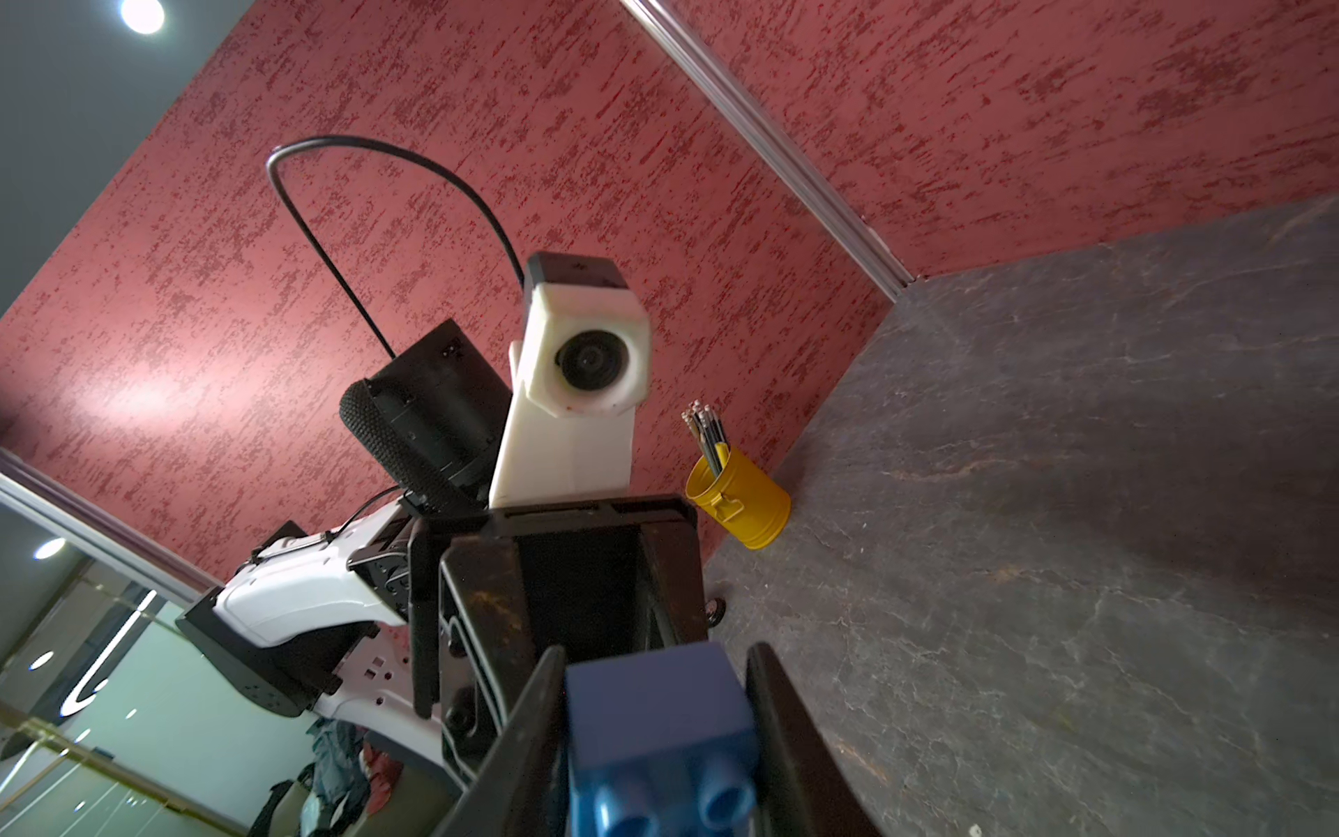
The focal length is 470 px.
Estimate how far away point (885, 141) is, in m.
0.601
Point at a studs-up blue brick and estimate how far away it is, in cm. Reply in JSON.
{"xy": [662, 754], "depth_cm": 7.1}
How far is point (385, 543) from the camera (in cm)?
25.8
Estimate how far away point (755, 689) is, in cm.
7.9
